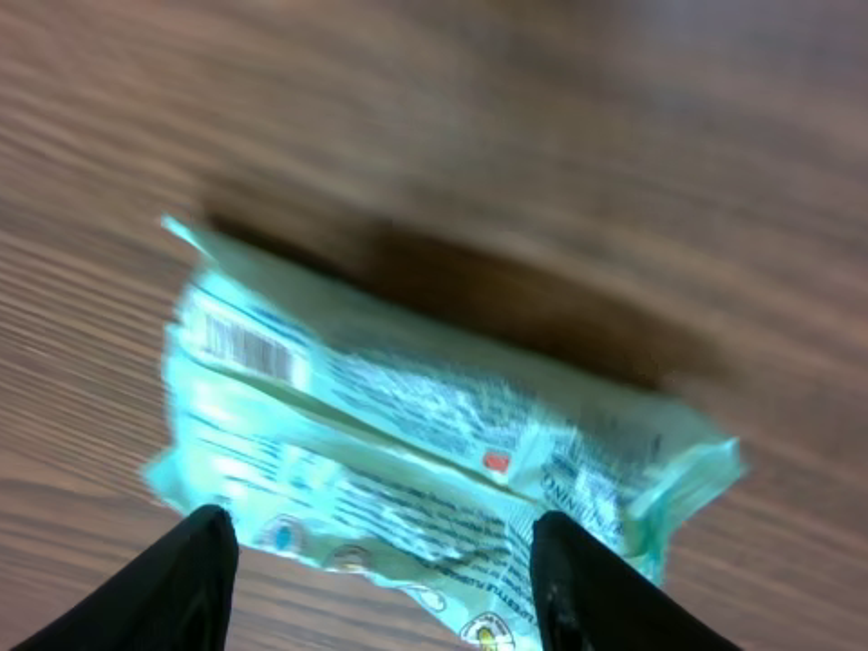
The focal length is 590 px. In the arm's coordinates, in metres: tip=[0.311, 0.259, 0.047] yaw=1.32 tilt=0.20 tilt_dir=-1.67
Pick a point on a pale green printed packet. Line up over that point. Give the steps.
Pale green printed packet: pixel (386, 436)
Where the gripper would land: (418, 421)
Gap right in the image ≈ -0.007 m
Gap up in the image ≈ -0.005 m
Image right, in the arm's axes = (cos(yaw), sin(yaw)) = (cos(1.32), sin(1.32)) = (0.248, 0.969)
Image up, in the arm's axes = (-sin(yaw), cos(yaw)) = (-0.969, 0.248)
Move = gap right × image right + gap up × image up = -0.007 × (0.248, 0.969) + (-0.005) × (-0.969, 0.248) = (0.003, -0.008) m
Target = tip + move = (0.311, 0.259) + (0.003, -0.008) = (0.314, 0.251) m
Distance to move = √(0.003² + (-0.008)²) = 0.009 m
Already lined up (within 0.02 m)? 0.009 < 0.02, so yes
